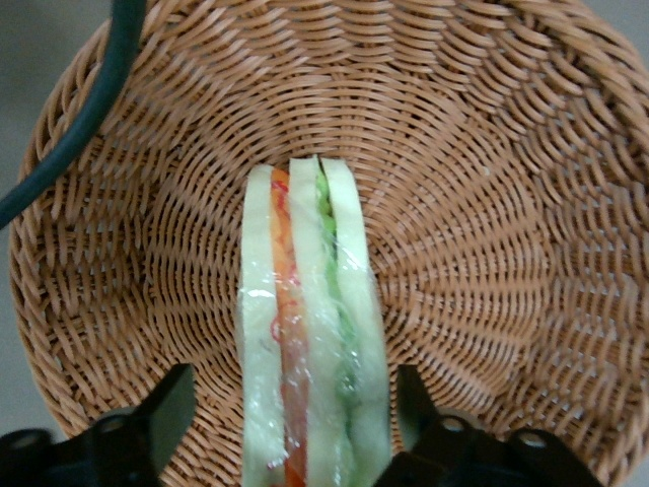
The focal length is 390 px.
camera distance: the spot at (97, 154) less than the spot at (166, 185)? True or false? True.
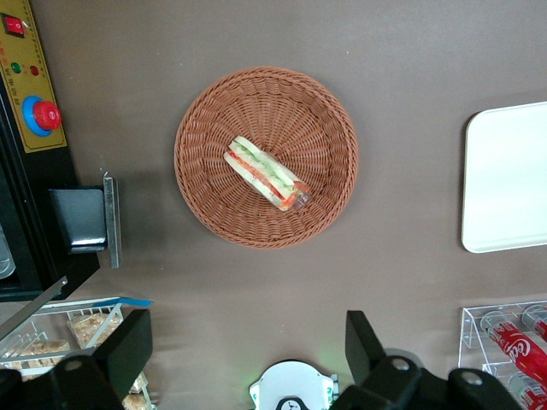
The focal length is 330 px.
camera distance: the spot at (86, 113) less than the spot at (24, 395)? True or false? False.
